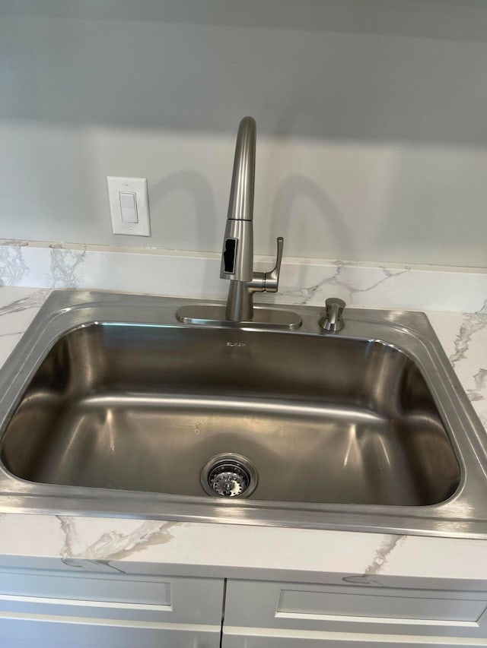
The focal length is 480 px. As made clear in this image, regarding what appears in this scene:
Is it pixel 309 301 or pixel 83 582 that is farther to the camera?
pixel 309 301

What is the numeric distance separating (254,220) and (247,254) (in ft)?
0.56

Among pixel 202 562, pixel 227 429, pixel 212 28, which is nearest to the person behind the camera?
pixel 202 562

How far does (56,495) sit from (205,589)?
0.22m

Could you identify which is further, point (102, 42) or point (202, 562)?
point (102, 42)

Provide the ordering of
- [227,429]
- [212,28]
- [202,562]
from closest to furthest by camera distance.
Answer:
[202,562]
[212,28]
[227,429]

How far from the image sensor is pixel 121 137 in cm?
87

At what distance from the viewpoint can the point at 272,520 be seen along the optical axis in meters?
0.58

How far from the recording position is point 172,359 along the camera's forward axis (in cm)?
96

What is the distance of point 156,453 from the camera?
2.85 feet

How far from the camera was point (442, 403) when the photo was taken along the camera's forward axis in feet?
2.52

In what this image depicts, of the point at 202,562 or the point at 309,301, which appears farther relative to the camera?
the point at 309,301

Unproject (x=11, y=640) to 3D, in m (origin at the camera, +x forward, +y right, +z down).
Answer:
(0.68, -0.33, 0.45)

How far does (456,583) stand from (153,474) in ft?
1.61

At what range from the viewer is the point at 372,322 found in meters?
0.95

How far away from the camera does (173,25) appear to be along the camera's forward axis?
77 centimetres

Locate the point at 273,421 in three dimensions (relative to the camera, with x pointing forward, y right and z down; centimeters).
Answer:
(96, 6, 20)

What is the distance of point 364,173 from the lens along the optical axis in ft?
2.91

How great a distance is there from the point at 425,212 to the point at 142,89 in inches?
22.5

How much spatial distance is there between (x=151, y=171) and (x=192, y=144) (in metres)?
0.09

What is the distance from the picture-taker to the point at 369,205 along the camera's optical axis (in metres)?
0.92

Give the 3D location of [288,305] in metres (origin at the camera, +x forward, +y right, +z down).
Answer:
(0.99, 0.09, -0.04)

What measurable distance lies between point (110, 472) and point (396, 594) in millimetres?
489
